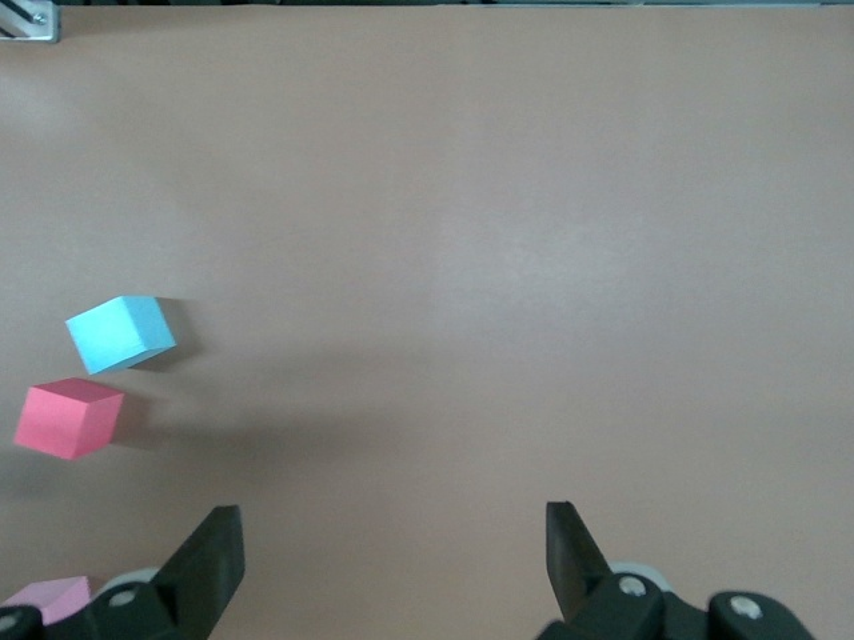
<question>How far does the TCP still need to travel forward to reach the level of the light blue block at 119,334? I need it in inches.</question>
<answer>Approximately 13.4 in</answer>
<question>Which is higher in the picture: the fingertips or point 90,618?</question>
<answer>The fingertips</answer>
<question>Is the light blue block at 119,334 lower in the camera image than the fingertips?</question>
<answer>No</answer>
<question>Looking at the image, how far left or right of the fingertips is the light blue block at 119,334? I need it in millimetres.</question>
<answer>Left: 288 mm</answer>
